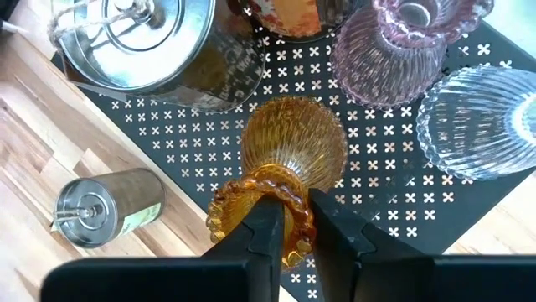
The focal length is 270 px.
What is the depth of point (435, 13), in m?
0.090
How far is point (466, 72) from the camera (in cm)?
15.4
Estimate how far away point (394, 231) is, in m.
0.177
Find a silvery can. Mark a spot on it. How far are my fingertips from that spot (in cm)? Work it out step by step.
Where the fingertips would meet: pixel (299, 198), depth ≈ 10.9 cm
Silvery can: pixel (109, 204), depth ≈ 27.7 cm
Forward = object depth - fingertip depth = 27.7 - 10.9 = 16.8 cm
Right of the fingertips ≈ -17.9 cm
Down from the fingertips ≈ 3.5 cm
Total distance = √(forward² + right² + down²) = √(16.8² + (-17.9)² + 3.5²) = 24.8 cm
